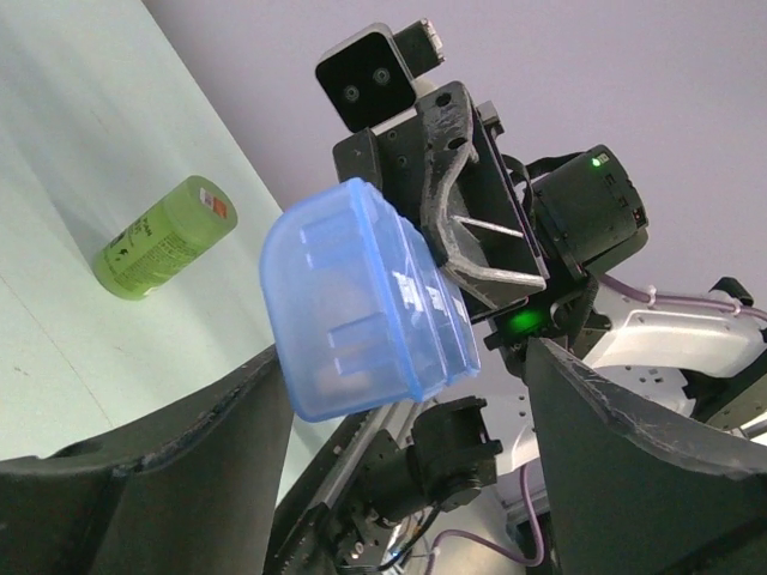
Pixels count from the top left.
(1) Tell me how long the green bottle is, end to end. Use inches.
Solution: I make the green bottle about 4.5 in.
(2) The translucent blue pill box seen at column 370, row 322 is how far from the green bottle seen at column 187, row 222 (inches)?
Solution: ~12.8 in
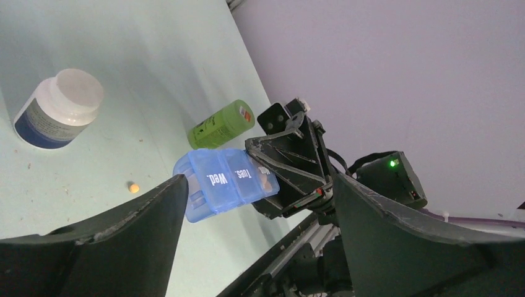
(3) The translucent blue pill box seen at column 230, row 182 is how far from the green bottle seen at column 232, row 120 (inches)?
Solution: ~9.5 in
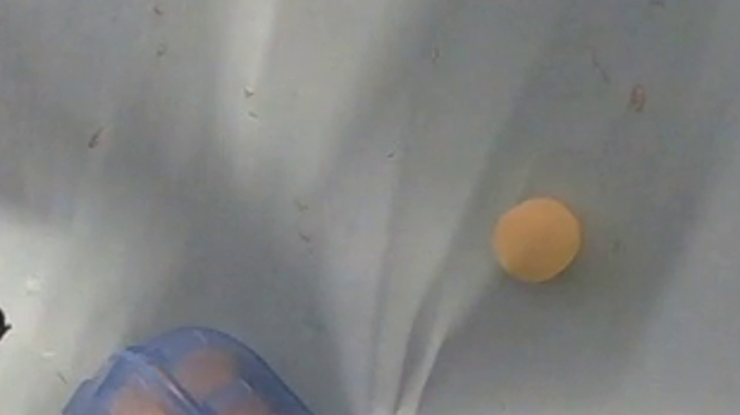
(4) The tiny round orange pill seen at column 538, row 234 is how far from the translucent blue pill box seen at column 187, row 397 (inches)?
Solution: ~2.3 in
